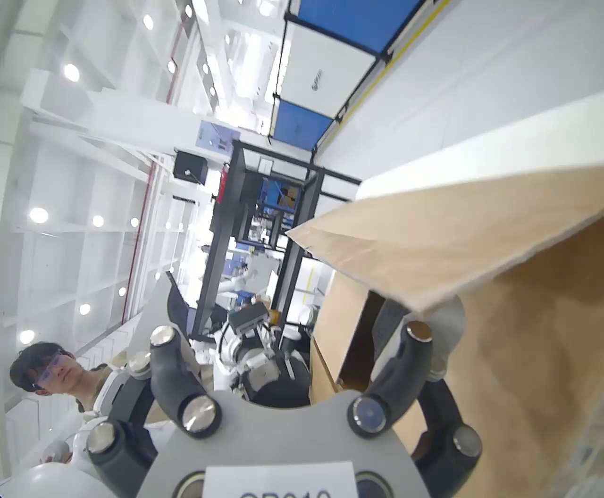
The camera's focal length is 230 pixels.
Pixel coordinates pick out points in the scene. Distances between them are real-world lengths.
straight-line distance the point at (67,117) to the point at (212,464): 433 cm
lens-to-point at (81,286) distance: 383 cm
Euclidean the point at (56,79)–the point at (440,367): 441 cm
the point at (96,304) distance from viewpoint: 419 cm
depth at the point at (440,367): 8 cm
